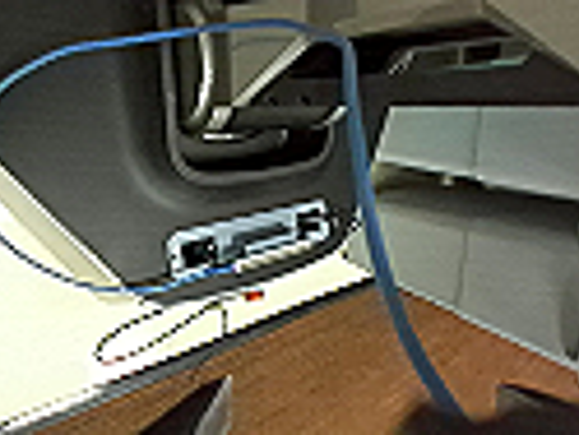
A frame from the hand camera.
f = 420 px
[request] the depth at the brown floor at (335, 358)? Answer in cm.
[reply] Roughly 114.7 cm from the viewpoint.
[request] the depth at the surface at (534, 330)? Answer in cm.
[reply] Roughly 75.4 cm from the viewpoint.
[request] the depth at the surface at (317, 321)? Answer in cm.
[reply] Roughly 113.9 cm from the viewpoint.
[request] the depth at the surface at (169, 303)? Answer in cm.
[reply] Roughly 43.0 cm from the viewpoint.
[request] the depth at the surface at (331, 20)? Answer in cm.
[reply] Roughly 24.8 cm from the viewpoint.
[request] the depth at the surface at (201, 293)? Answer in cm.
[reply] Roughly 45.0 cm from the viewpoint.
